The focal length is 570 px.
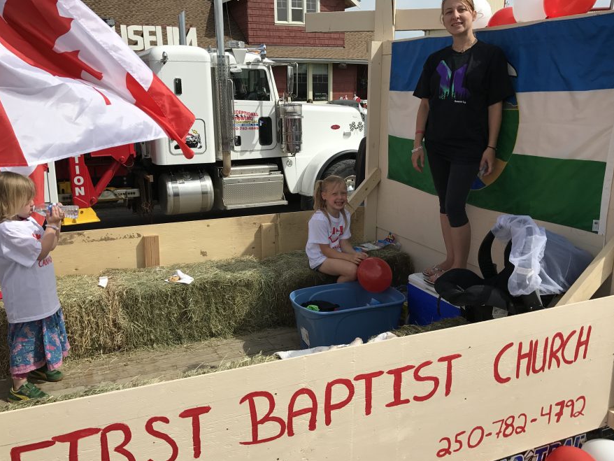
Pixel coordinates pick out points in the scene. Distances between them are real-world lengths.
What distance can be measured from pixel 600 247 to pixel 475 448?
4.23 feet

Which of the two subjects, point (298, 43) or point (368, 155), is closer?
point (368, 155)

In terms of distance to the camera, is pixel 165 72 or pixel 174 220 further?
pixel 174 220

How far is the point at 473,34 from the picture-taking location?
369 cm

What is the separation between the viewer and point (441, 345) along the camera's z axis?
209 cm

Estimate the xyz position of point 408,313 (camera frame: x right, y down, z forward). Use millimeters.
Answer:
(767, 622, 4290)

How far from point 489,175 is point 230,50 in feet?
19.7

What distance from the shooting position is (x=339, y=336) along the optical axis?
12.7 ft

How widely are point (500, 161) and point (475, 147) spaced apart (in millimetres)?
223

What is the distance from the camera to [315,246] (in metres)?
4.55

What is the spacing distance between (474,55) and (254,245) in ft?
8.34

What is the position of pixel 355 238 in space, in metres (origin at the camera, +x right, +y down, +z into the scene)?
(0.47, 0.08, 5.49)

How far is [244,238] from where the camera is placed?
16.8 feet

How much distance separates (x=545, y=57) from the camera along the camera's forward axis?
3.26m

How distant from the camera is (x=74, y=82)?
3212 mm

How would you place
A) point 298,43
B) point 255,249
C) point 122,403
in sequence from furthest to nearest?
point 298,43
point 255,249
point 122,403

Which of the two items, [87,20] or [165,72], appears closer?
[87,20]

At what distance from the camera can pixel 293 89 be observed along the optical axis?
859cm

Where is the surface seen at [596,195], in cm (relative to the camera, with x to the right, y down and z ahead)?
(150, -18, 295)

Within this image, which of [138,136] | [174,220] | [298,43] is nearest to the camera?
[138,136]

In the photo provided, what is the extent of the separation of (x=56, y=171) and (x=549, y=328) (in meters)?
7.64

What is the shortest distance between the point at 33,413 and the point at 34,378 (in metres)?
2.42

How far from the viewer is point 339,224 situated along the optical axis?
4607 millimetres
